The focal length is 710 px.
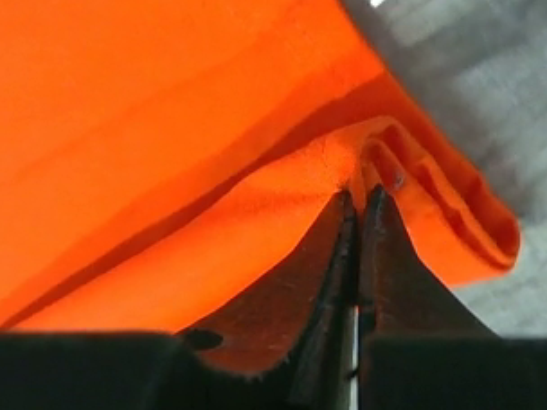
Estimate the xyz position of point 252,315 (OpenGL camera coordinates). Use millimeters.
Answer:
(-2, -13, -88)

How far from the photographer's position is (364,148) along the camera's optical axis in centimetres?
16.1

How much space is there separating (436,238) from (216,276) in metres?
0.07

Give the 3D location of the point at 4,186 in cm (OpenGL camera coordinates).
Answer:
(-8.1, 0.7, -23.2)

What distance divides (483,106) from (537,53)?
0.02 m

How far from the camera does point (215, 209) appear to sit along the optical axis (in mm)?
203

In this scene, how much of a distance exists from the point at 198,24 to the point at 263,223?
0.06 m

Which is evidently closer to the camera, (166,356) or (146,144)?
(166,356)

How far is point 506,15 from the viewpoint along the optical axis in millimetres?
140

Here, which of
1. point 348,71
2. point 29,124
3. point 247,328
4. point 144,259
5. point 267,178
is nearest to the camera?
point 247,328

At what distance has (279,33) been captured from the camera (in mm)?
158

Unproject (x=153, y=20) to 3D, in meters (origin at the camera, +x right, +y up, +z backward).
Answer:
(-0.027, 0.043, -0.167)

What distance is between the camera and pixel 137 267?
23.3 centimetres

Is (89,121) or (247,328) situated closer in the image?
(247,328)

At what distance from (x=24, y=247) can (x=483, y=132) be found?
0.533 feet

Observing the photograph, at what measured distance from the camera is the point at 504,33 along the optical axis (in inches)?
5.64

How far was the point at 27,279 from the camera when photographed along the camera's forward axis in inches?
10.53

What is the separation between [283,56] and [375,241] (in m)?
0.07

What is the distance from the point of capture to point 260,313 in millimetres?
88

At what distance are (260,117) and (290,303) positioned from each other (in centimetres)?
9.6

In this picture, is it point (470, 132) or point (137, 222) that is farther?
point (137, 222)

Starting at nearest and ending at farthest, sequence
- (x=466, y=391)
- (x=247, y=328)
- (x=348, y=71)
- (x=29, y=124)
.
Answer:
(x=466, y=391) < (x=247, y=328) < (x=348, y=71) < (x=29, y=124)

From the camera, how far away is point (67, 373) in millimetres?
36
